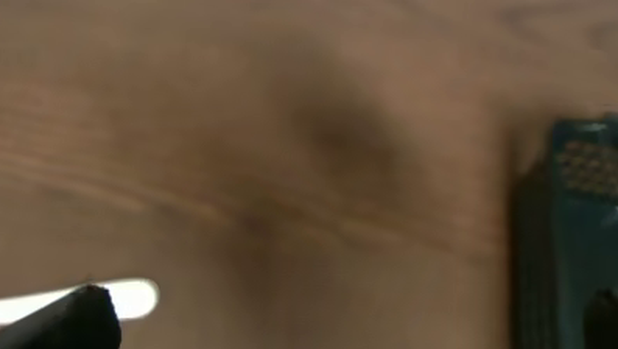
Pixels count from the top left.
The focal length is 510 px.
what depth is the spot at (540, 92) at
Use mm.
Its depth is about 431 millimeters.
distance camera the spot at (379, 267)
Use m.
I'd say 0.353 meters.
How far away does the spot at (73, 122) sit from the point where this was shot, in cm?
It's 37.4 centimeters away.
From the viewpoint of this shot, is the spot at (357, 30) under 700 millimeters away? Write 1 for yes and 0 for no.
1
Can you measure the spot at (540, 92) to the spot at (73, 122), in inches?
Roughly 15.0 inches.
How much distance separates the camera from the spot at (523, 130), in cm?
41.3 centimeters.
